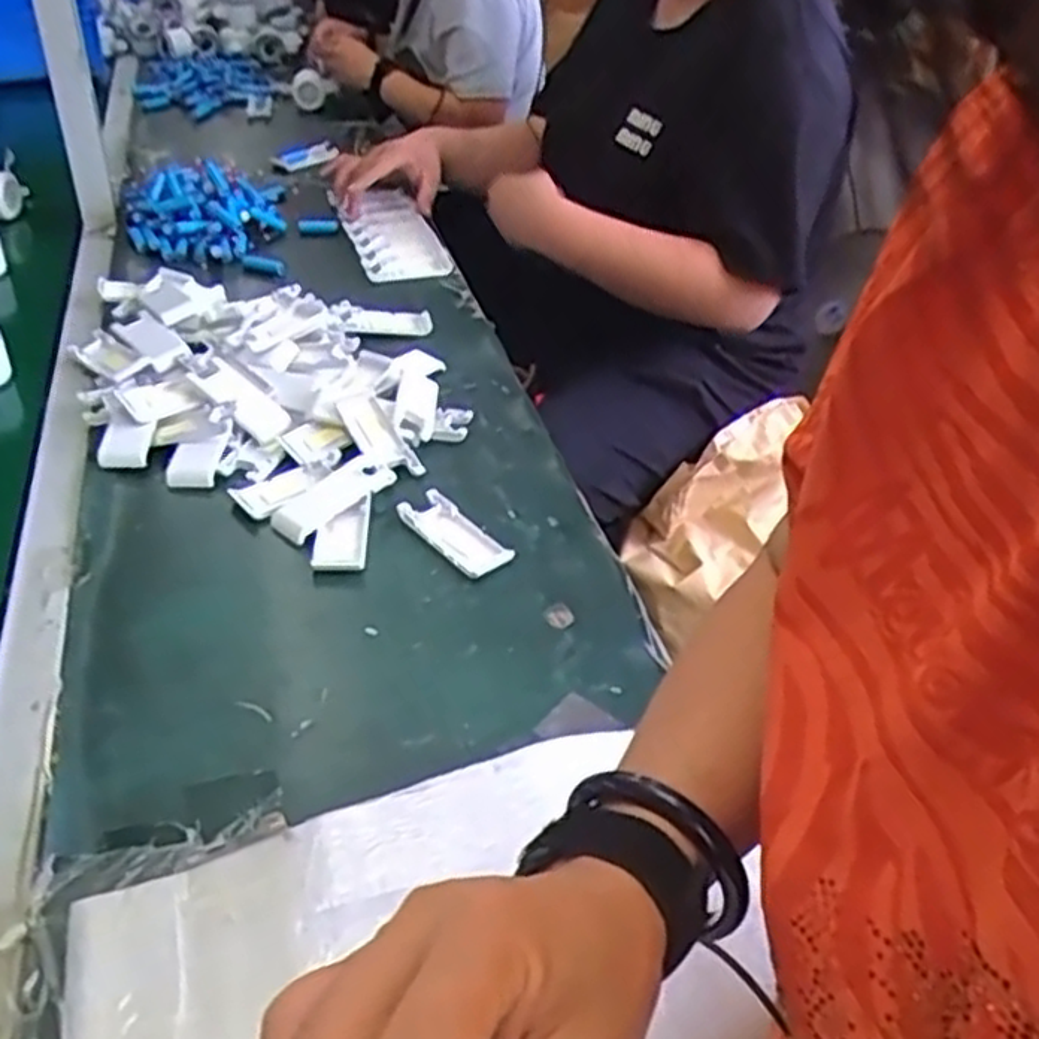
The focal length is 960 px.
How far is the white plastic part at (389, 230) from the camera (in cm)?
124.5
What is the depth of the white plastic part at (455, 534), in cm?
77.7
